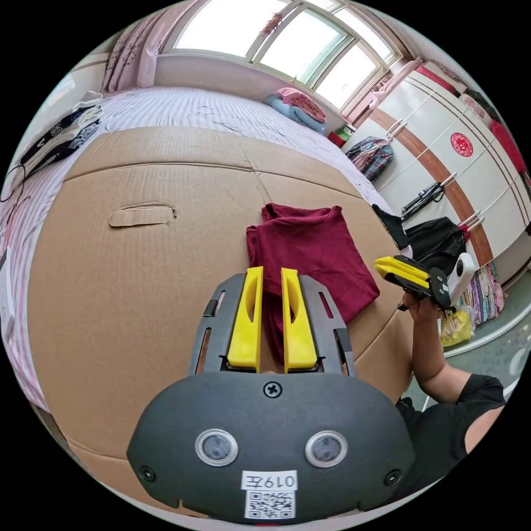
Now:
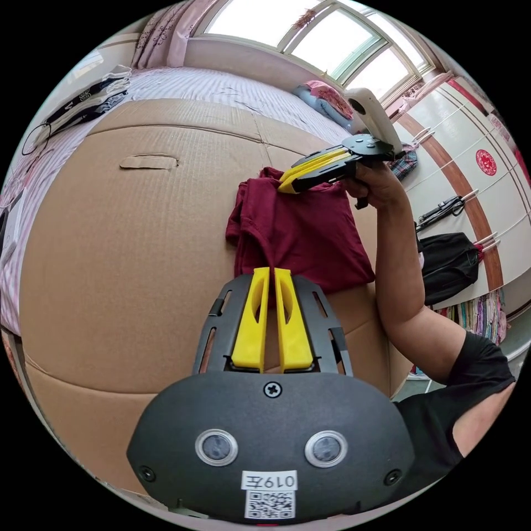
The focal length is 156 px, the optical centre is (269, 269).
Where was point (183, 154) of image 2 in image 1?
[178, 200]
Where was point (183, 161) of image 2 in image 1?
[180, 210]
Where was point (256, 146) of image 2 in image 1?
[249, 176]
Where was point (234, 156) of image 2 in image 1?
[231, 194]
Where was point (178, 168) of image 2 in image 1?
[177, 220]
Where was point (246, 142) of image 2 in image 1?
[238, 174]
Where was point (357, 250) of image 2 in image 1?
[361, 271]
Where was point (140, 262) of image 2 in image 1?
[170, 342]
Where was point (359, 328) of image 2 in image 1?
[371, 345]
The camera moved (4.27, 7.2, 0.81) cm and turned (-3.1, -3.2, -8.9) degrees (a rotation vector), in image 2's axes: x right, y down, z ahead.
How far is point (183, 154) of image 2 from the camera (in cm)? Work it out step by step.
Match in image 1: (178, 200)
Lens distortion: too large to triangulate
Depth: about 24.8 cm
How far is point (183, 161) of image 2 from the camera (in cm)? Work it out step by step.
Match in image 1: (180, 210)
Lens distortion: too large to triangulate
Depth: about 24.1 cm
